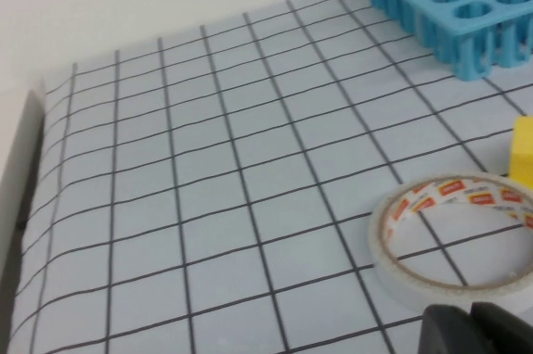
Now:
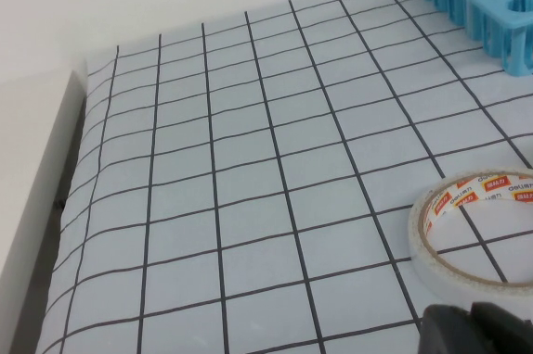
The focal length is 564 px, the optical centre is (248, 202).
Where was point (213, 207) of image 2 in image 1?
[176, 222]
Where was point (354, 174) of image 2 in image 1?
[315, 184]
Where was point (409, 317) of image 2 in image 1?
[374, 324]
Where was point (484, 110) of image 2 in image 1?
[437, 116]
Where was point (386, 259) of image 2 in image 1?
[349, 267]
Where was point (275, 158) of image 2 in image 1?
[236, 170]
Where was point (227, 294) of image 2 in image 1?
[194, 310]
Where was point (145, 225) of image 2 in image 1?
[108, 244]
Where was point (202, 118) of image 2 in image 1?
[163, 133]
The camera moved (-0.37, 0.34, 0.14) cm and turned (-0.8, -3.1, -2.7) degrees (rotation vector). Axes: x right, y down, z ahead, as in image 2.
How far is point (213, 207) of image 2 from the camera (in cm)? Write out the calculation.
Same point in image 1: (176, 222)
Lens distortion: small
With the camera's turn undone = (176, 222) rotated by (0.8, 3.1, 2.7) degrees = (206, 211)
Shift in x = 206 - 213 = -7 px, too small to triangulate
Depth by eye ~ 36.7 cm
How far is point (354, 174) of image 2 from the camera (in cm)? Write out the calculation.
Same point in image 1: (315, 184)
Lens distortion: small
With the camera's turn undone = (315, 184) rotated by (0.8, 3.1, 2.7) degrees = (347, 180)
Shift in x = 347 - 354 = -7 px, too small to triangulate
Depth by eye ~ 36.1 cm
